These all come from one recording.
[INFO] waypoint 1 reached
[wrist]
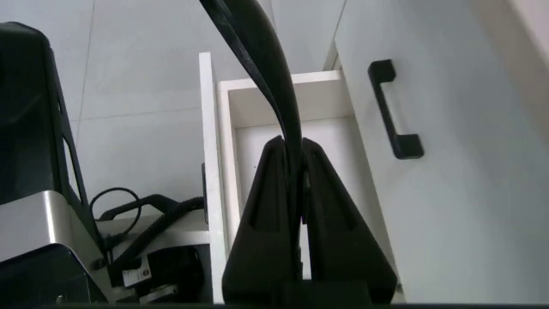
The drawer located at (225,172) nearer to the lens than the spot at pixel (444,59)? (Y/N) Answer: N
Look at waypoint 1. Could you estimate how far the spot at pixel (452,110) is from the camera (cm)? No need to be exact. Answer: 20 centimetres
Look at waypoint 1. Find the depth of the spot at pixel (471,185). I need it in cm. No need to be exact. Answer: 19 centimetres
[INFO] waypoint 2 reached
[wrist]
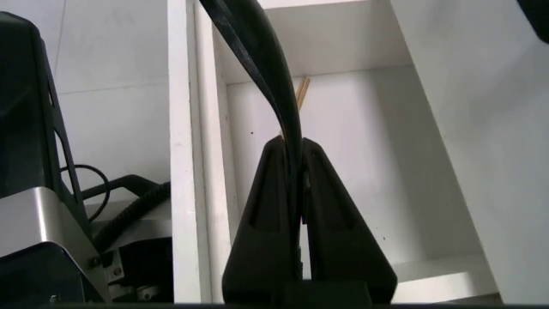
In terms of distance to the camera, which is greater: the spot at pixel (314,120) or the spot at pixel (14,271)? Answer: The spot at pixel (314,120)
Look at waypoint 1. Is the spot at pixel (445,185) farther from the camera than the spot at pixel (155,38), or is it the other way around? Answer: The spot at pixel (155,38)
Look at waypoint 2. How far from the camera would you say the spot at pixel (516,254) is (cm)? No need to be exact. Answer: 17 centimetres
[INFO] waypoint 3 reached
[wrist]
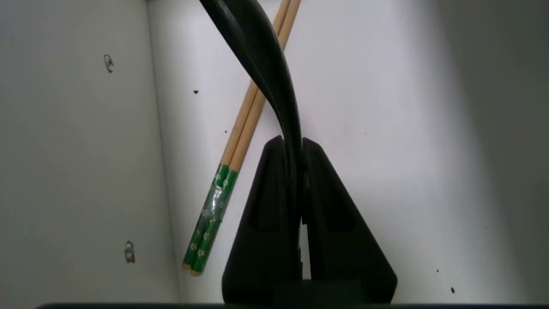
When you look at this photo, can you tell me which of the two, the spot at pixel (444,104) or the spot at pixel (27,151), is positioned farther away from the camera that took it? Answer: The spot at pixel (444,104)
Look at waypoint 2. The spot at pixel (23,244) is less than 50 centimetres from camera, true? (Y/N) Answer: Y
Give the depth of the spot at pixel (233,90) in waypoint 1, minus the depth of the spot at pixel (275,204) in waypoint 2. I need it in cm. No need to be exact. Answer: 36 centimetres
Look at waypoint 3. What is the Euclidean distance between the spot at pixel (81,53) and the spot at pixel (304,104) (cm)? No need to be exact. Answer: 14 centimetres
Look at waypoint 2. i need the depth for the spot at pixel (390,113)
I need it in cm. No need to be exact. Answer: 41 centimetres
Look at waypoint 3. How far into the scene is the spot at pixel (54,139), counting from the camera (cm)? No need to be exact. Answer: 10 centimetres
